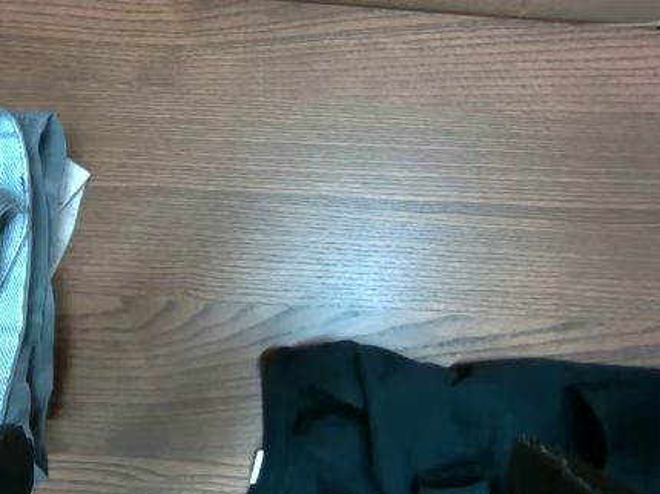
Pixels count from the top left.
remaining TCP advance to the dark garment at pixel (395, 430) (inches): 7.4
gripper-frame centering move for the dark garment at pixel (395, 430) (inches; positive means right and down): [+3.3, +6.7]
